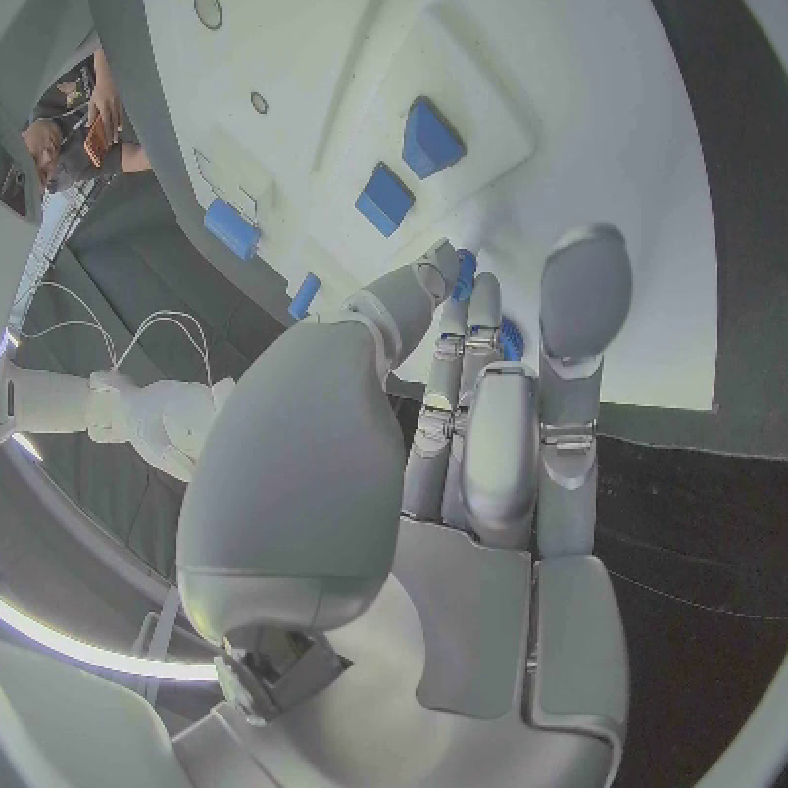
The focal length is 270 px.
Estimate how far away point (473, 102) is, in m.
0.070
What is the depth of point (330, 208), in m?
0.164
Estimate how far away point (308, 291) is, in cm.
24.9
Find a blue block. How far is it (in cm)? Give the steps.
Pixel: (430, 144)
Opposite edges: (408, 119), (446, 167)
Span in the image = √((446 − 408)² + (167 − 119)²) = 61 px
Actual span ≈ 1.9 cm
Distance from the camera = focal length × actual span ÷ span in the image = 270 × 1.9 ÷ 61 = 8.4 cm
